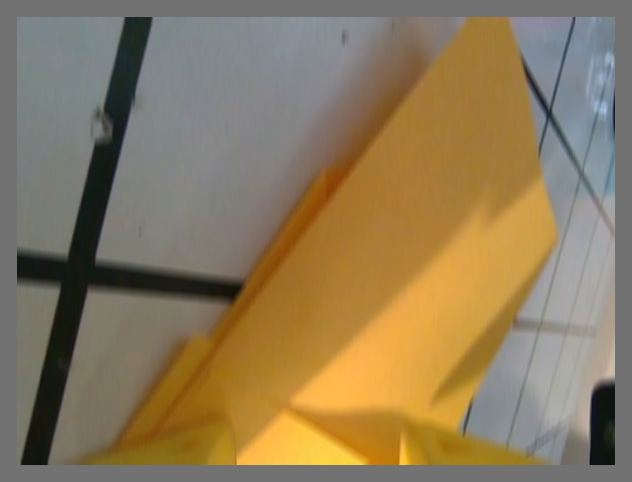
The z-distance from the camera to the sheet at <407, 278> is 12 cm.
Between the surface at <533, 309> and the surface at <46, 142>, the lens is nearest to the surface at <46, 142>.
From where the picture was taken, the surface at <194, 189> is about 8 cm away.
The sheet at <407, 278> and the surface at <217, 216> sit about 6 cm from each other.
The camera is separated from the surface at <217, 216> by 9 cm.
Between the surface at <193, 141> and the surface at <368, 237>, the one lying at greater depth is the surface at <368, 237>.
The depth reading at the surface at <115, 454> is 7 cm.
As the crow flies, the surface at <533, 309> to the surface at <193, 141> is 26 cm.
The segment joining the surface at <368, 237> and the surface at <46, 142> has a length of 7 cm.
